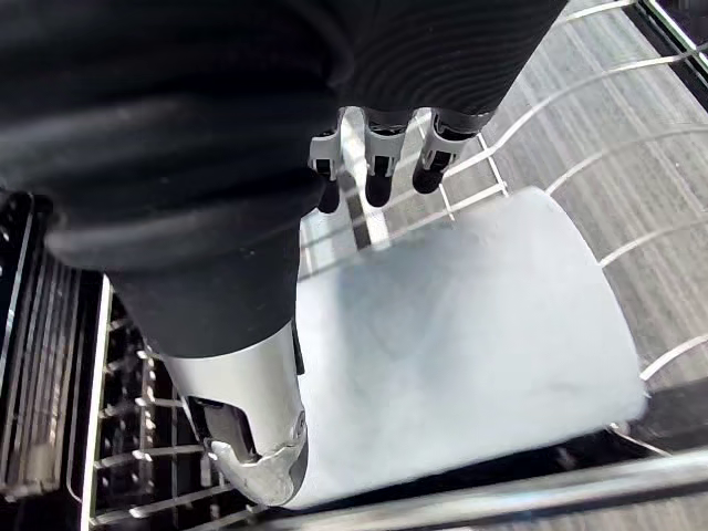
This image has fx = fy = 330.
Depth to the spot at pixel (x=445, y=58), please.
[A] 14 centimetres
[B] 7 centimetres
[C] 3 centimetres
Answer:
B
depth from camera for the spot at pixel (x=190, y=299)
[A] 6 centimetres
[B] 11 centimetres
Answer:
A
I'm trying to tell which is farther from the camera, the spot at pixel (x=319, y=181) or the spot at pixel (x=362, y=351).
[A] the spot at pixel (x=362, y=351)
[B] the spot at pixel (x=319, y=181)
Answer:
A
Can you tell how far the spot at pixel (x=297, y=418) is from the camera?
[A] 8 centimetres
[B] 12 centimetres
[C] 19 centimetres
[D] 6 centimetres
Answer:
A
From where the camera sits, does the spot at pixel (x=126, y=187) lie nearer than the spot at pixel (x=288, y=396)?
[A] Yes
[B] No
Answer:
A
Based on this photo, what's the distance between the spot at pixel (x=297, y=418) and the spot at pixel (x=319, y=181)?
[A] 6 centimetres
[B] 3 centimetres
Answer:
A
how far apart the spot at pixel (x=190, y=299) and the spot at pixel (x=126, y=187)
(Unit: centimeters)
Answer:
2 centimetres.
